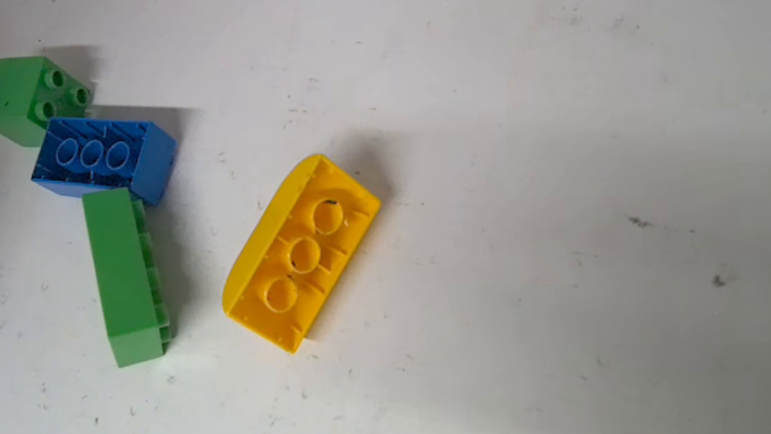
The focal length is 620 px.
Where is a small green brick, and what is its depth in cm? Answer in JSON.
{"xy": [139, 328], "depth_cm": 23.9}
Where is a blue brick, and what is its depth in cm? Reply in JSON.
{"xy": [96, 156], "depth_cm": 29.5}
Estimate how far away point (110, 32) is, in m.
0.336
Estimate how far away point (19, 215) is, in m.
0.325
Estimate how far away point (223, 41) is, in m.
0.302
